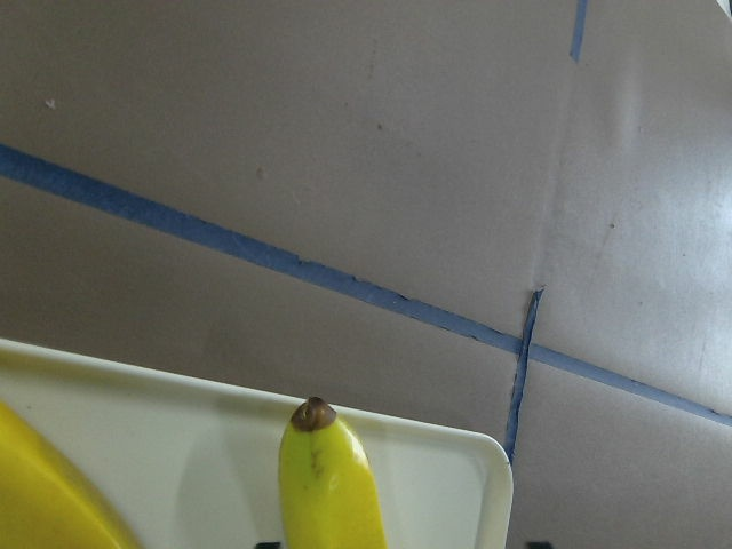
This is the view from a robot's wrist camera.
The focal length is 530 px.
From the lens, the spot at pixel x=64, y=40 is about 18.6 centimeters away.
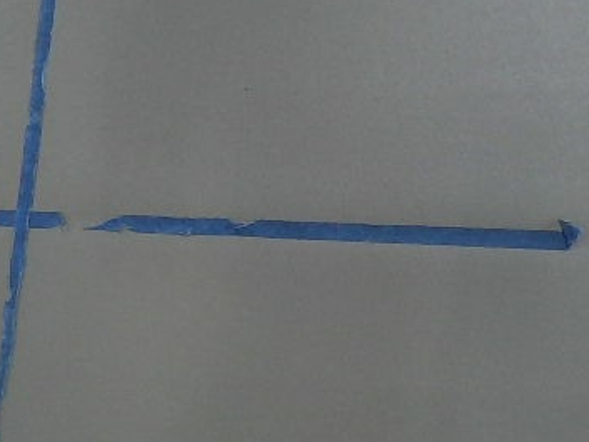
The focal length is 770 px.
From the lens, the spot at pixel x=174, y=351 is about 41.7 centimeters away.
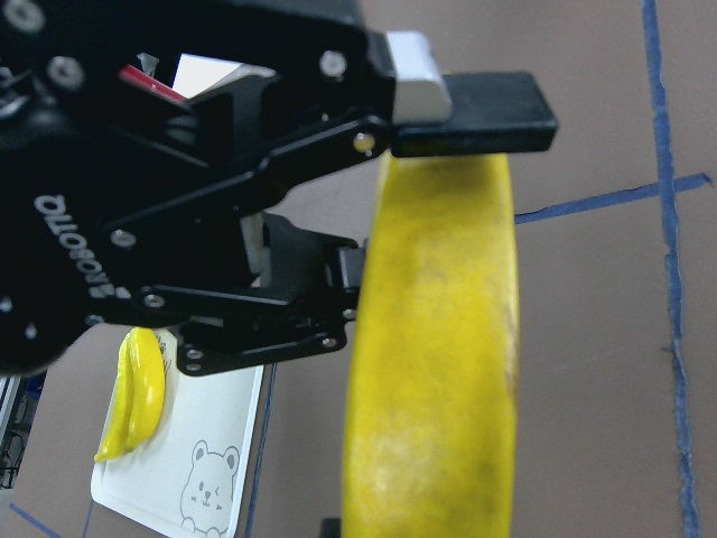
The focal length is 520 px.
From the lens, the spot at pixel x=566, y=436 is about 34.7 centimeters away.
